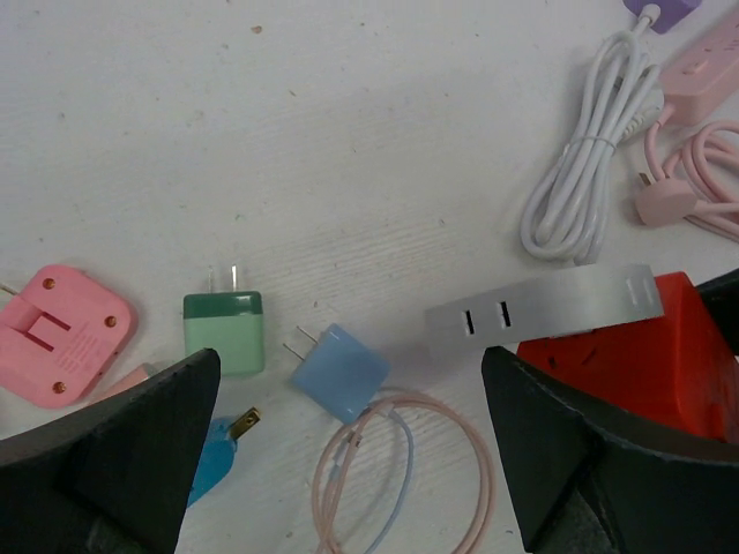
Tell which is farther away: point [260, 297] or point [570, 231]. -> point [570, 231]
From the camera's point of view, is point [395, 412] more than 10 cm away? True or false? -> True
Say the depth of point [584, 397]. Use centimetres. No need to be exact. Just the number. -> 10
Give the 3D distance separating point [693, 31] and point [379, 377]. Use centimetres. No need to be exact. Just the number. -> 40
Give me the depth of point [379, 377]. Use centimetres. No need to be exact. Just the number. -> 25
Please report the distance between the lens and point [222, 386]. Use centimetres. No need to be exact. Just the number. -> 26
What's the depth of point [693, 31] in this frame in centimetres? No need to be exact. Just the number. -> 38
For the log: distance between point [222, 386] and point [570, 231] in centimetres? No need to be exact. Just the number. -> 24
